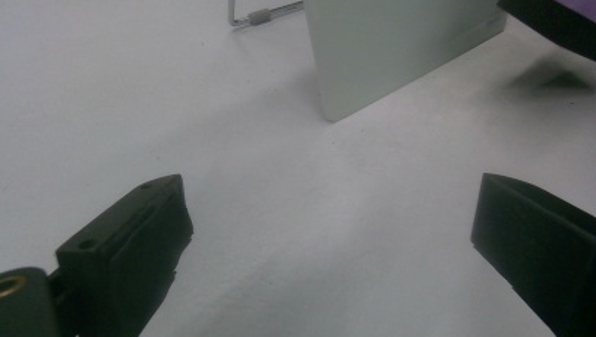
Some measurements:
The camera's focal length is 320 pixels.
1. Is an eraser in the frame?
yes
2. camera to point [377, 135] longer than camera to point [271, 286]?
yes
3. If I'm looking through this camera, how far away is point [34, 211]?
I'd say 6 in.
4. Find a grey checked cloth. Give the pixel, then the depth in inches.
I don't see the grey checked cloth anywhere in the frame.
